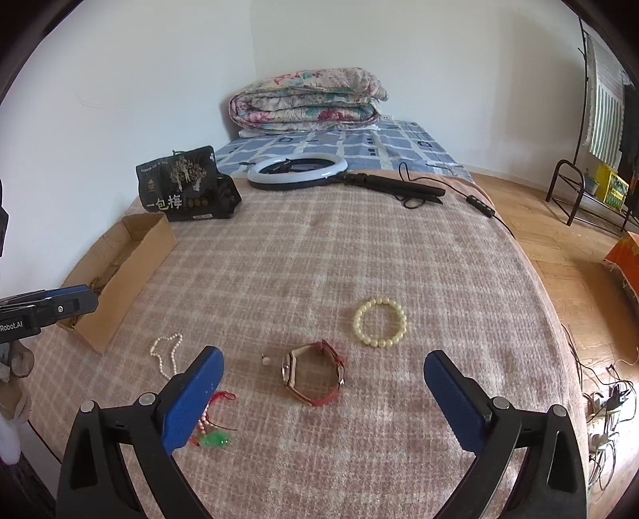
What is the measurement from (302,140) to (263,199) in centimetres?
58.3

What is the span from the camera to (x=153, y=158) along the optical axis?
0.622 m

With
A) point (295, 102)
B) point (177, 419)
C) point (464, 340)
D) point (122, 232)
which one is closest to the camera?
point (177, 419)

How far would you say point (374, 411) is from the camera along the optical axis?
0.189 m

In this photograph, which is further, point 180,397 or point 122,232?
point 122,232

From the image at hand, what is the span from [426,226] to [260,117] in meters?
1.013

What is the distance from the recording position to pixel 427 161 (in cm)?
66.8

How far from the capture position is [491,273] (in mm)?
287

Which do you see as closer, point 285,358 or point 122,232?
point 285,358

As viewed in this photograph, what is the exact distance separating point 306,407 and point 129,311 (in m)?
0.296

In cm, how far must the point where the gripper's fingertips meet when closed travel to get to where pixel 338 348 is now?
11.5

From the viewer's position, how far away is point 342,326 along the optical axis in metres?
0.255

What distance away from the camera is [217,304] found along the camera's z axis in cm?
28.7

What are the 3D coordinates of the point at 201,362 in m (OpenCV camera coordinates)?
(-0.049, 0.035, 0.088)

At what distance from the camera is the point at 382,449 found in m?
0.164

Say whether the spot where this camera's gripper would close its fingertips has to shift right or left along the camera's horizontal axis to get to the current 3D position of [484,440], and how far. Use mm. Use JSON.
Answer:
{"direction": "right", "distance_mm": 49}

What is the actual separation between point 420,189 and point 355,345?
13.78 inches

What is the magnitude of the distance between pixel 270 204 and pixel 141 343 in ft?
1.116

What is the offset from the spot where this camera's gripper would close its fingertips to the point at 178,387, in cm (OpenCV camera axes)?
(-5.2, 0.3, -5.9)

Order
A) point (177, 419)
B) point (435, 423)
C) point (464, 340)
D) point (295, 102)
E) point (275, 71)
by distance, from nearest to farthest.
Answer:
1. point (177, 419)
2. point (435, 423)
3. point (464, 340)
4. point (295, 102)
5. point (275, 71)

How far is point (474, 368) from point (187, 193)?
1.760ft

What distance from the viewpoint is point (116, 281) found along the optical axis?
254 millimetres

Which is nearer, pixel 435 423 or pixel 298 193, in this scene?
pixel 435 423

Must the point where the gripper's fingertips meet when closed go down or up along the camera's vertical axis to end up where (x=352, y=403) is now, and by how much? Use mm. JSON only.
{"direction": "down", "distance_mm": 76}

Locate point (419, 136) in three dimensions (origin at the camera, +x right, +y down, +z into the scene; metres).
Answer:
(0.465, -0.667, 0.959)

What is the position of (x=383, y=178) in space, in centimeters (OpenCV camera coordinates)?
(12.8, -20.2, 46.3)

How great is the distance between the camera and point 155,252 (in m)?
0.338
